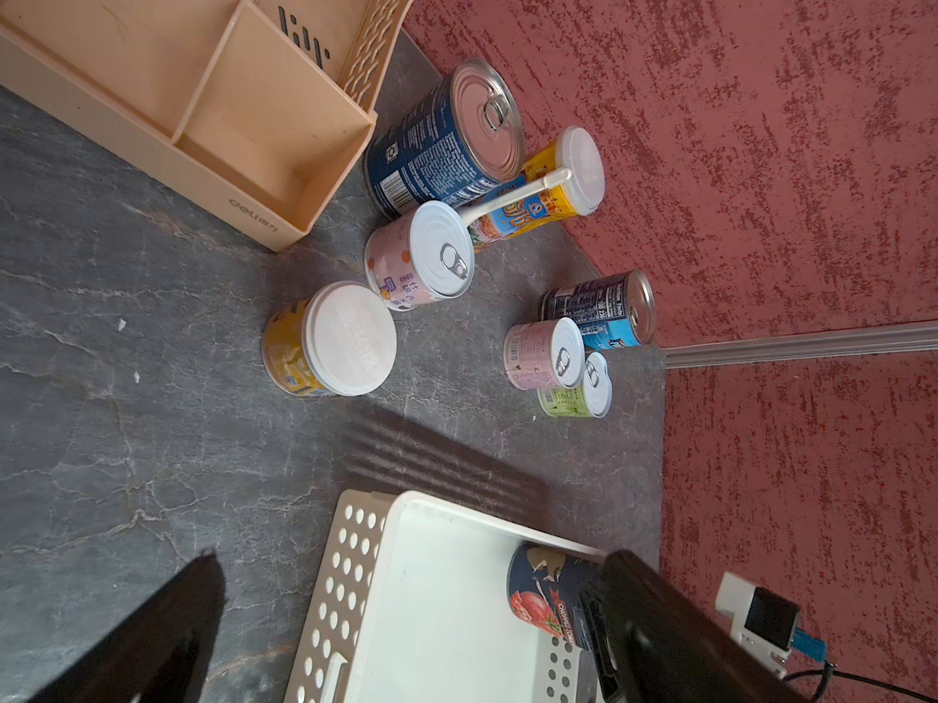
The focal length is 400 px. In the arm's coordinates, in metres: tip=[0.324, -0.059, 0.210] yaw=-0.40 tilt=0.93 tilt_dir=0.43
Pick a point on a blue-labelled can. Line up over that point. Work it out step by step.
Blue-labelled can: at (449, 152)
Going straight down, the gripper lands at: (193, 479)
Error right in the image ≈ 0.128 m
Error up in the image ≈ 0.215 m
Image right, in the arm's axes = (cos(yaw), sin(yaw)) = (cos(-0.40), sin(-0.40)) = (0.921, -0.389)
Image up, in the arm's axes = (-sin(yaw), cos(yaw)) = (0.389, 0.921)
Move = error right × image right + error up × image up = 0.128 × (0.921, -0.389) + 0.215 × (0.389, 0.921) = (0.202, 0.148) m
Target = tip + move = (0.324, -0.059) + (0.202, 0.148) = (0.526, 0.089) m
Distance to move = √(0.202² + 0.148²) = 0.250 m
Lined up before the move (within 0.02 m)? 0.250 ≥ 0.02, so no
